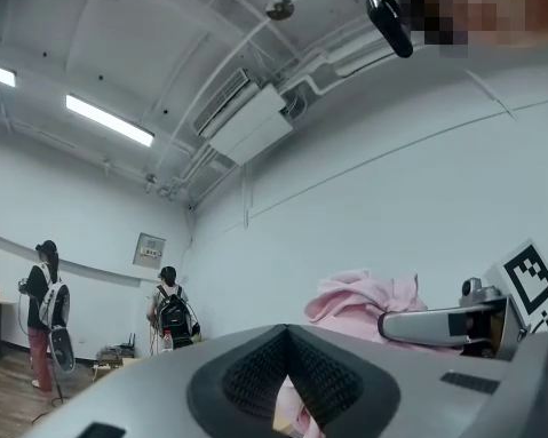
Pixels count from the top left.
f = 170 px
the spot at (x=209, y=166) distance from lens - 2.8 metres.
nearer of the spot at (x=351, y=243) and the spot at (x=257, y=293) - The spot at (x=351, y=243).
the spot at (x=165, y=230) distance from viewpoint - 3.0 metres.
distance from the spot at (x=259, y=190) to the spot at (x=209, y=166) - 1.2 metres.
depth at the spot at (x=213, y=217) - 2.8 metres.
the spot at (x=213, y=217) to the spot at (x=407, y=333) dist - 2.9 metres.
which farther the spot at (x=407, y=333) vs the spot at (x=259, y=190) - The spot at (x=259, y=190).
